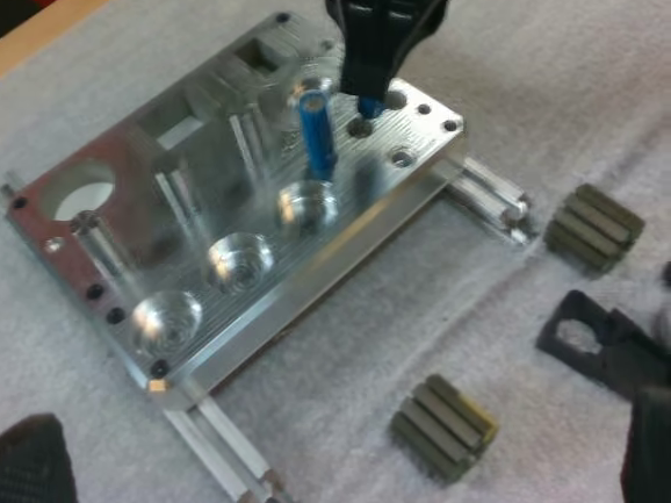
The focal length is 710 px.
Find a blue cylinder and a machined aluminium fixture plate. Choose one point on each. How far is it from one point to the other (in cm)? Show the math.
Blue cylinder: at (314, 102), depth ≈ 38.8 cm
Machined aluminium fixture plate: at (192, 235), depth ≈ 40.6 cm
Offset across the image ≈ 10.1 cm
Depth offset = 40.6 − 38.8 = 1.8 cm
Distance = √(offset across the image² + depth offset²) = √(10.1² + 1.8²) = 10.3 cm
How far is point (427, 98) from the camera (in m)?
0.43
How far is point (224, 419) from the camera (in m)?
0.38
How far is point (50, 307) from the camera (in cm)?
46.0
